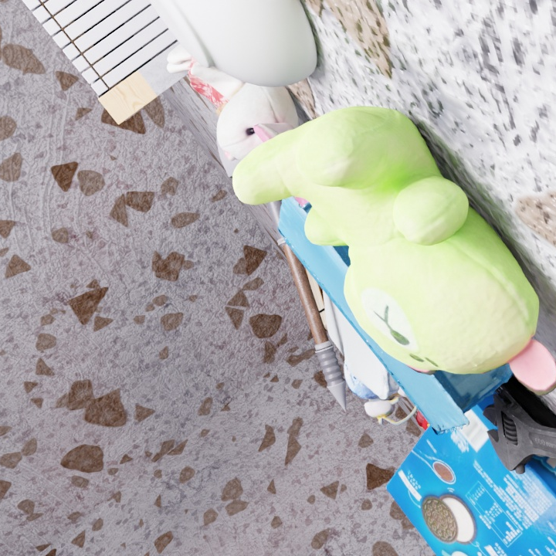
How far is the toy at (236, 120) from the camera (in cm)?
65.9
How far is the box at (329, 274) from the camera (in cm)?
58.1
